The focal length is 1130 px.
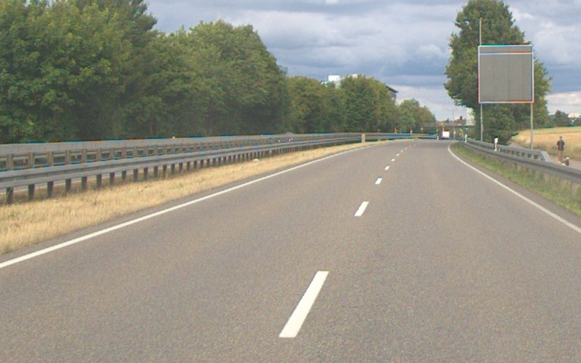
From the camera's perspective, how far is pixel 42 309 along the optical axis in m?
9.68

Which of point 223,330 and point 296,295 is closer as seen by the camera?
point 223,330

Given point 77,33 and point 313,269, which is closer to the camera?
point 313,269

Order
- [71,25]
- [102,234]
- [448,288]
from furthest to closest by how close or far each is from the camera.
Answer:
1. [71,25]
2. [102,234]
3. [448,288]

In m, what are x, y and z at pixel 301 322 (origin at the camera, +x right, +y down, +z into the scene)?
(0.10, 1.04, 8.85)

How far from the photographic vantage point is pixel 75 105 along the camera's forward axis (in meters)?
71.2

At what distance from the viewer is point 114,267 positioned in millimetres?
12580

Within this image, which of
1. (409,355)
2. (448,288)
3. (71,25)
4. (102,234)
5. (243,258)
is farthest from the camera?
(71,25)

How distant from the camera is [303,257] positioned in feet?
43.9

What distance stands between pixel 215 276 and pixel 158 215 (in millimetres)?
7935

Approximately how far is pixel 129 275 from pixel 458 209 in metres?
10.2

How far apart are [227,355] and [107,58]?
63101mm

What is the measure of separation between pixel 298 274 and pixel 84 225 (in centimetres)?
655

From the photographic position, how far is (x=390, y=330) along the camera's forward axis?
8.46 m

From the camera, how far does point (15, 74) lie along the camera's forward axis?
65.7 m

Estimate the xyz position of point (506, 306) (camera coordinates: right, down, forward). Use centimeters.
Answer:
(185, 103, 959)

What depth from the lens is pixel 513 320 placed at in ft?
29.2

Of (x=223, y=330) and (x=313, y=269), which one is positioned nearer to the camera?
(x=223, y=330)

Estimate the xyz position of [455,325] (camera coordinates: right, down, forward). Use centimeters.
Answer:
(128, 107, 873)

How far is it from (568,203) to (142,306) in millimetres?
14444

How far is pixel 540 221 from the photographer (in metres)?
18.3

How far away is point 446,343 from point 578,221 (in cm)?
1077

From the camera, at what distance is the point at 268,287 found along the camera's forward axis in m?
10.9
